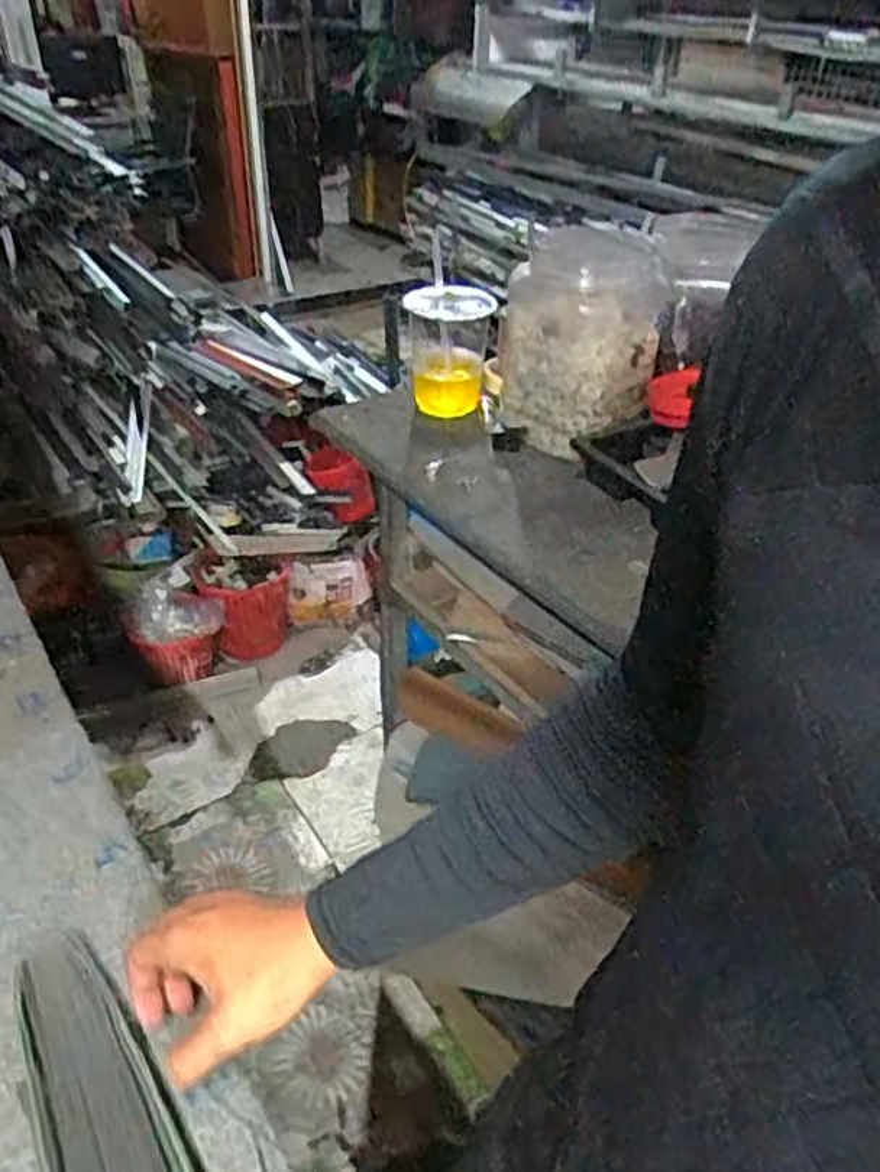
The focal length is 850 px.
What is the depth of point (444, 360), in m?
1.050
